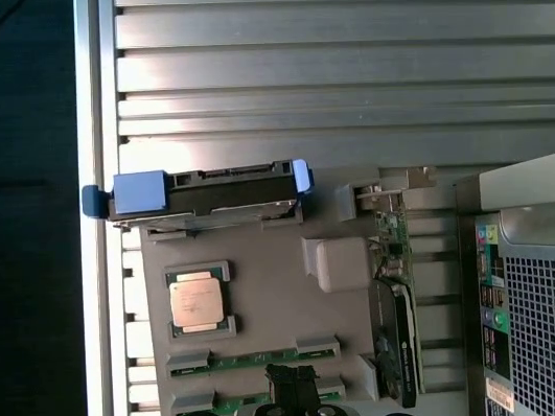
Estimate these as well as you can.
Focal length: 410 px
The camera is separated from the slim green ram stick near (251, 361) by 13.8in.
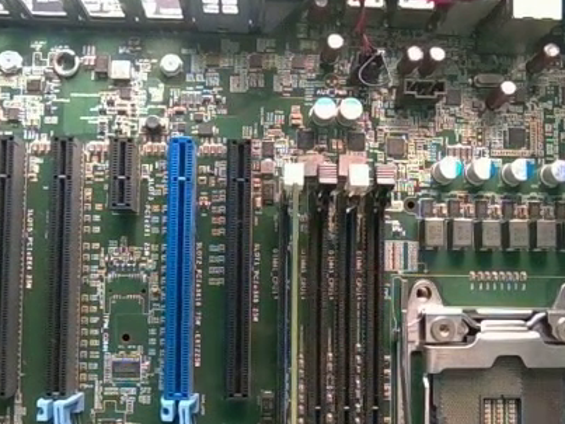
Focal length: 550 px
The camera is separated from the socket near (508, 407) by 7.8in.
